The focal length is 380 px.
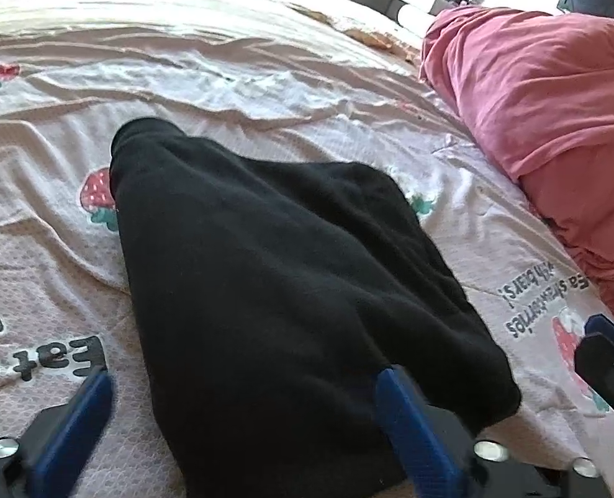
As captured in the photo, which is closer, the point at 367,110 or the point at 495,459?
the point at 495,459

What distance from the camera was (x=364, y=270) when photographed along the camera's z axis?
0.680ft

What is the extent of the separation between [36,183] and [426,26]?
2.50 meters

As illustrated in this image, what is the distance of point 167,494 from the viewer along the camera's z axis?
0.441 ft

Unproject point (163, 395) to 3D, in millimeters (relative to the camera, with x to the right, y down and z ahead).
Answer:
(-54, 57, 133)

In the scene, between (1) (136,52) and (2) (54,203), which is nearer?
(2) (54,203)

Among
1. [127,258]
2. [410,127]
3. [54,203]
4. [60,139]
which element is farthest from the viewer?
[410,127]

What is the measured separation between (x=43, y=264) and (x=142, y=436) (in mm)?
125

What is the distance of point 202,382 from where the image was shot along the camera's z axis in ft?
0.42

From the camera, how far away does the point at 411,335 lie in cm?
18.0

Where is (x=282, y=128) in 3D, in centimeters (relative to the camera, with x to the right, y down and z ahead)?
(-2.3, -12.8, 39.2)

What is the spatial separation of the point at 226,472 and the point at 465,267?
0.29 m

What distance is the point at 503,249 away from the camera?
390 mm

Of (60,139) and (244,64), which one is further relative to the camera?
(244,64)

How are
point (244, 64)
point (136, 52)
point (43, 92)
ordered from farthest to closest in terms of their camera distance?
point (244, 64) > point (136, 52) > point (43, 92)

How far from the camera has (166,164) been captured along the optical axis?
0.20 metres

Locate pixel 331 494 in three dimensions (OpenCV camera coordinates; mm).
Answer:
(12, 88, 117)

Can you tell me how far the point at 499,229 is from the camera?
414 millimetres

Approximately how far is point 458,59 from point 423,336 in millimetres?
673

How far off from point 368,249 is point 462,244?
175mm

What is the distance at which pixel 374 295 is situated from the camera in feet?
0.62

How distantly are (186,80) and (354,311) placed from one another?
364 mm

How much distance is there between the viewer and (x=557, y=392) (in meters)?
0.25
